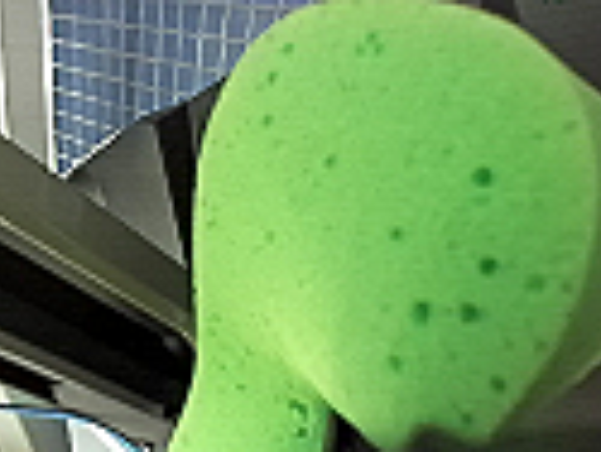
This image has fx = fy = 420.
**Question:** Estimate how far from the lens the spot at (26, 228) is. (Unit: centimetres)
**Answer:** 18.2

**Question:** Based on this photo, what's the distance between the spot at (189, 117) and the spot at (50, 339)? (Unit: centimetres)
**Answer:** 32.7

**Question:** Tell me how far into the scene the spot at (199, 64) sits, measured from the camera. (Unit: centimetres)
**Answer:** 73.6

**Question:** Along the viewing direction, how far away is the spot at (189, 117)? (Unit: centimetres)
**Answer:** 46.4

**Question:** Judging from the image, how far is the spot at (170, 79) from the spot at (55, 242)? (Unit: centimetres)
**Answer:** 66.6

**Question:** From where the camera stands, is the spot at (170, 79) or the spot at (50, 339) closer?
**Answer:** spot at (50, 339)

